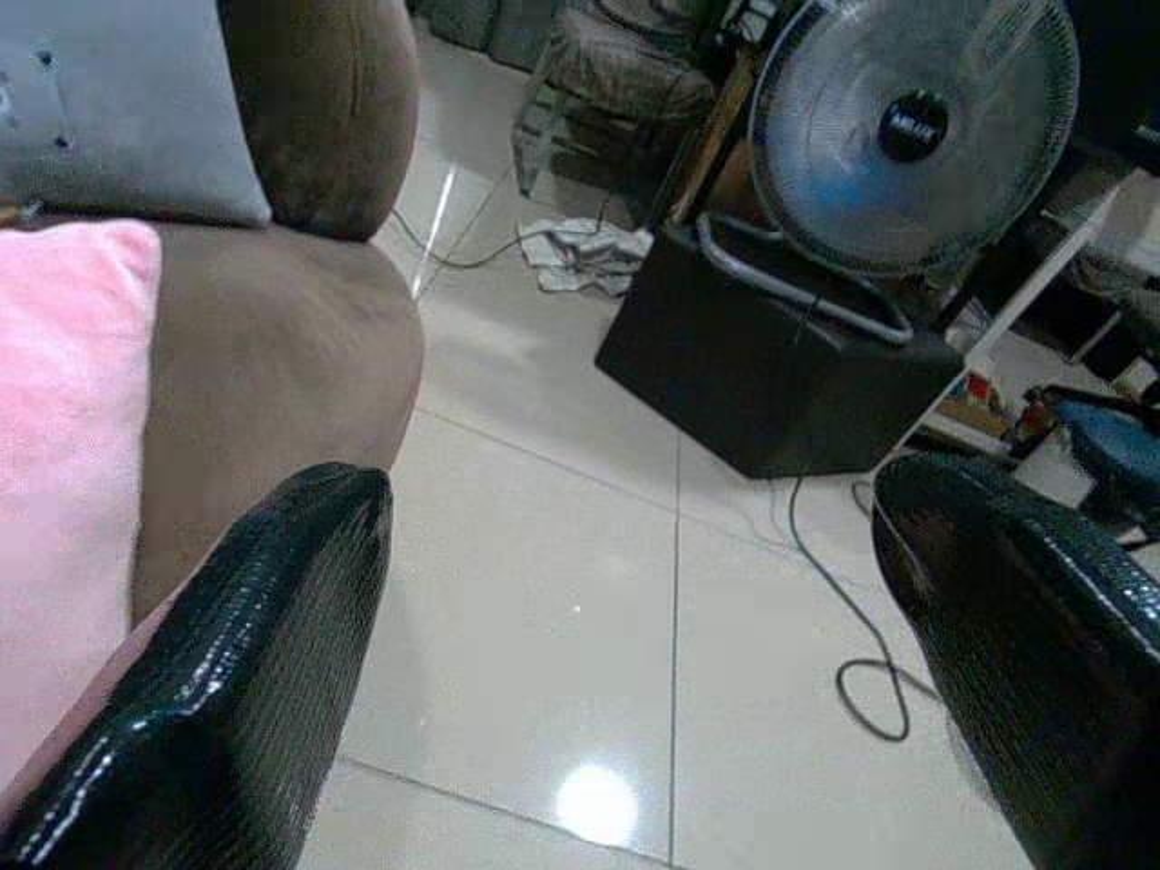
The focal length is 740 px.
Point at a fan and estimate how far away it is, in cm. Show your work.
Pixel: (907, 129)
Opposite edges: (759, 82), (1032, 197)
Apparent size = √((1032 − 759)² + (197 − 82)²) = 296 px
Actual size ≈ 46.7 cm
Distance from the camera = focal length × actual size / apparent size = 740 × 46.7 / 296 = 116.8 cm
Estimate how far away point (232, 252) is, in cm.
64.1
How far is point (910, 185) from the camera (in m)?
1.161
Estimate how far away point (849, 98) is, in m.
1.122
